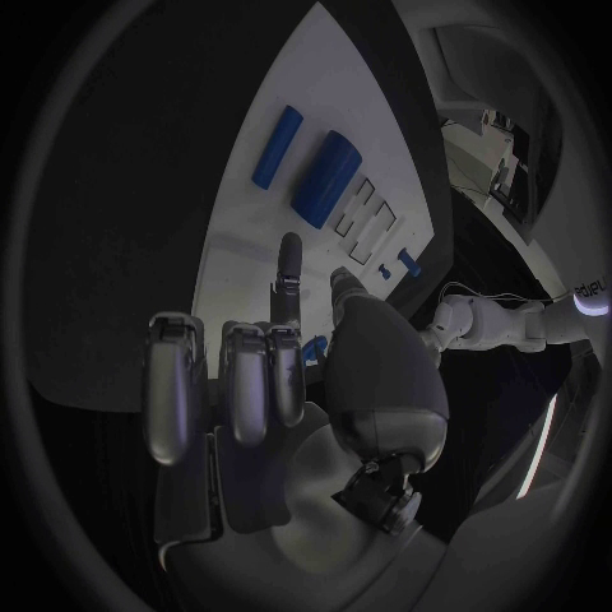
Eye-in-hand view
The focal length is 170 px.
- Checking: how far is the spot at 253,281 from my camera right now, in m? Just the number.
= 0.183
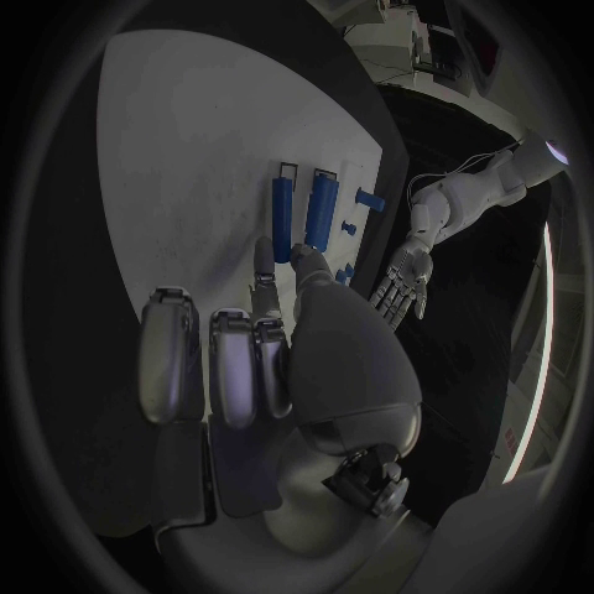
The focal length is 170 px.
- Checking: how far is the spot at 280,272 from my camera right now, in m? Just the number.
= 0.183
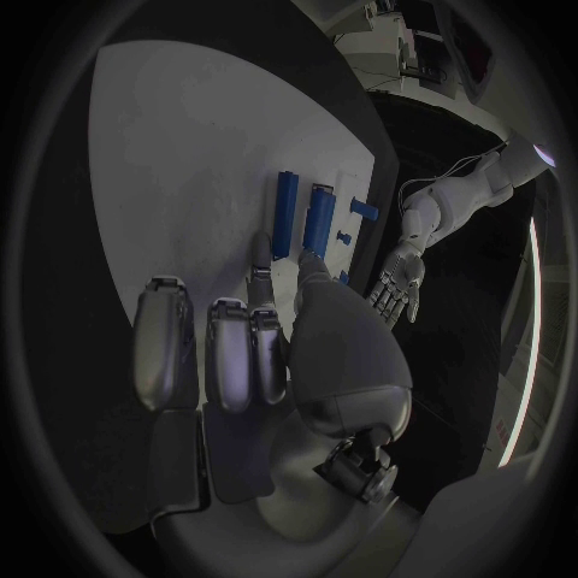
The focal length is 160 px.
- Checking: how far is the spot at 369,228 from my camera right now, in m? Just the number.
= 0.396
